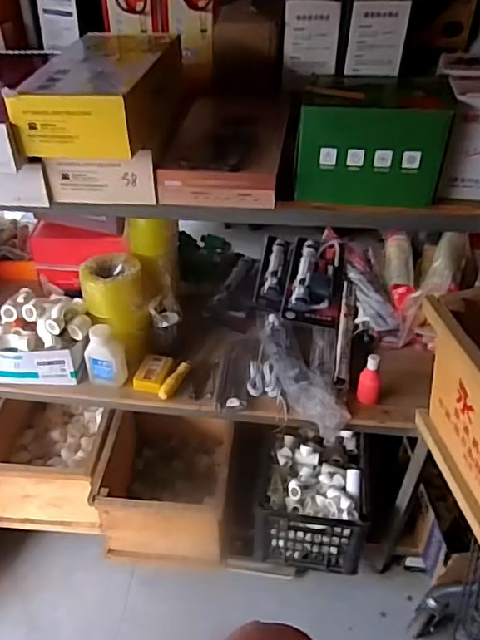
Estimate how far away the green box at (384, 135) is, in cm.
84.3
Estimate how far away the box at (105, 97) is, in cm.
90.5
